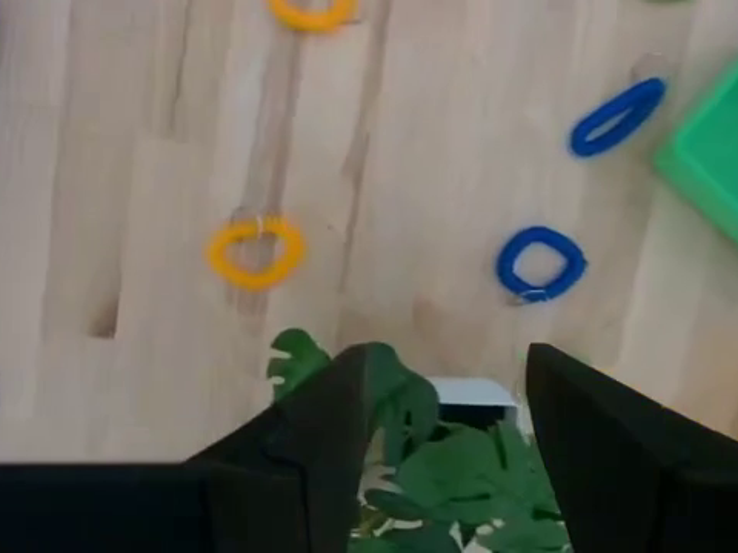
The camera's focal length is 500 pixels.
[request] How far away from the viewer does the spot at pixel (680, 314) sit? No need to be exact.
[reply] The depth is 0.32 metres.
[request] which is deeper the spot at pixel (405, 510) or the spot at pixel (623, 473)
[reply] Farther: the spot at pixel (405, 510)
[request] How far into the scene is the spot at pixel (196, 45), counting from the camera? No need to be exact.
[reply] About 0.31 metres.
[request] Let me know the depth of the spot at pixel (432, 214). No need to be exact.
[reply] The spot at pixel (432, 214) sits about 0.32 metres away.
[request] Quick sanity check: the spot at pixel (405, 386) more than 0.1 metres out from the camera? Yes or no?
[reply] yes
